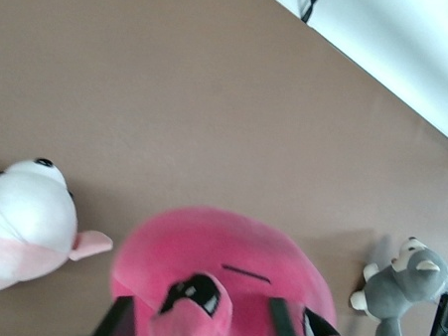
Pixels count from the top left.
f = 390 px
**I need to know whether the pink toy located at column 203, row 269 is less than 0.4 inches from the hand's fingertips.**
no

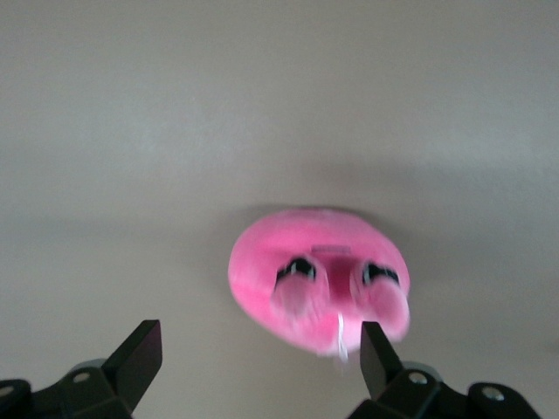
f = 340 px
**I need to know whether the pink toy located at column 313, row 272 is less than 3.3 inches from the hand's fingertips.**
no

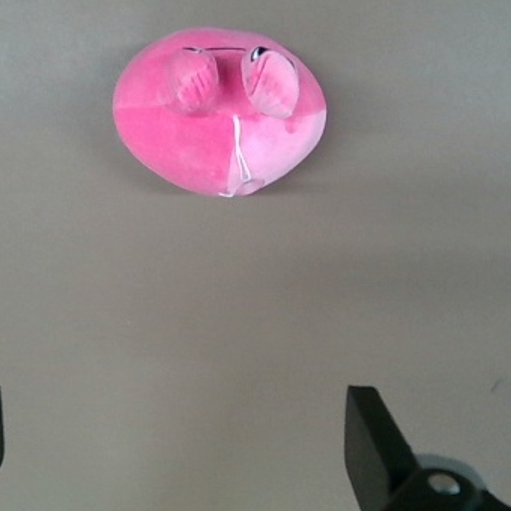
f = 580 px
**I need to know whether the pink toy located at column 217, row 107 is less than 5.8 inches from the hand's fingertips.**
no

